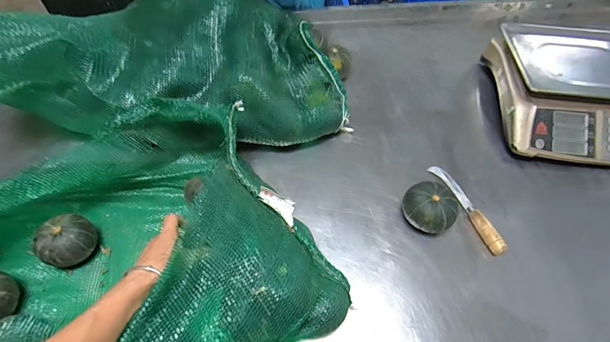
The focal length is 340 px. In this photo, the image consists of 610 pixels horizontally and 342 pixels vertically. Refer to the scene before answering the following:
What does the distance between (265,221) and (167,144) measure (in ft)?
0.92

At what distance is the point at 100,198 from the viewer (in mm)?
628

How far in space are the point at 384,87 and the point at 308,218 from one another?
1.320ft

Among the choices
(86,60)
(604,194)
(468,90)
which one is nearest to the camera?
(86,60)

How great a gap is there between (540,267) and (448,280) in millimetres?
165

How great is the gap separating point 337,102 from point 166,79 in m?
0.33

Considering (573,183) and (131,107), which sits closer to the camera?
(131,107)

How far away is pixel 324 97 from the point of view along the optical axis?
702 millimetres

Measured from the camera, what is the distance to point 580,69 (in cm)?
73.2

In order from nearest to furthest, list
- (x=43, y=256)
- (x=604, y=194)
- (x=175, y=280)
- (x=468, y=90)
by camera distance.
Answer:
1. (x=175, y=280)
2. (x=43, y=256)
3. (x=604, y=194)
4. (x=468, y=90)

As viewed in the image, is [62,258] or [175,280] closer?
[175,280]

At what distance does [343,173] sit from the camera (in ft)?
2.26

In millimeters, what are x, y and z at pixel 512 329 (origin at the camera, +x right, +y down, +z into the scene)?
(325, 249, 531)

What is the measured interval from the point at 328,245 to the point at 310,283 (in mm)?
144

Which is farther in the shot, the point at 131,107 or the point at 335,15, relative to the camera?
the point at 335,15

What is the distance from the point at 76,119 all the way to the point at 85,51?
128 mm

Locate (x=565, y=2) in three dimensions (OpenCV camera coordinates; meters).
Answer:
(0.780, -0.505, 1.013)

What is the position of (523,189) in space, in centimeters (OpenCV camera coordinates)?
(43.5, 3.7, 67.5)

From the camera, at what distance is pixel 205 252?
0.45m

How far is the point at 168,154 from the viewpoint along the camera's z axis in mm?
660

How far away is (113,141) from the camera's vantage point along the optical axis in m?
0.59

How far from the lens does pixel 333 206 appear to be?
0.65 m

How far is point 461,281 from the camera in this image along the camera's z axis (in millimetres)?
571
